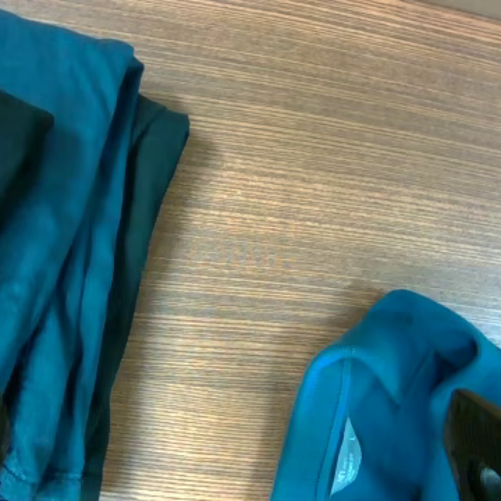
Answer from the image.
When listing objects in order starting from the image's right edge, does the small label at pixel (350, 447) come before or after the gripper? Before
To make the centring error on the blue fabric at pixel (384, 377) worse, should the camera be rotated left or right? Left
